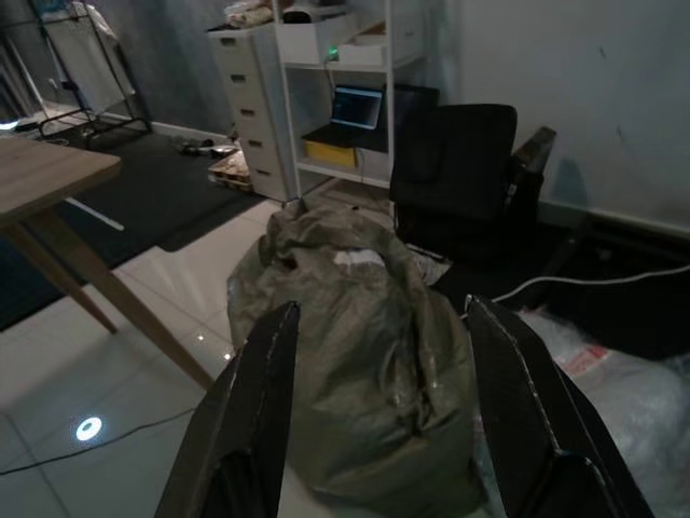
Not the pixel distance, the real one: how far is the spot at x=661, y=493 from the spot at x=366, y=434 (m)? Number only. 0.48
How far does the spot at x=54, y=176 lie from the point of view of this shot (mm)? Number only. 747
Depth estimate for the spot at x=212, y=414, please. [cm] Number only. 7
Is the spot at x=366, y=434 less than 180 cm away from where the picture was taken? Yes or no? Yes.
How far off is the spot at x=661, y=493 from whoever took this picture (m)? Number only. 0.71
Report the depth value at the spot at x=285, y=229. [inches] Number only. 36
